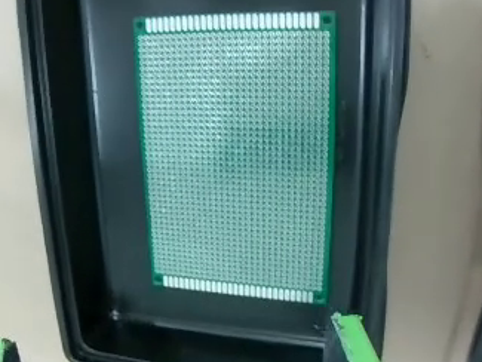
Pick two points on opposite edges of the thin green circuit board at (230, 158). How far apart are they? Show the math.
True size ~ 7.8 cm
Opposite edges: (143, 158), (332, 158)
Size in the image = 332 - 143 = 189 px
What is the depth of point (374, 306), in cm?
18.7
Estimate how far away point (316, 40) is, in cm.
18.6
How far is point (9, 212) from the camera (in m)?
0.259
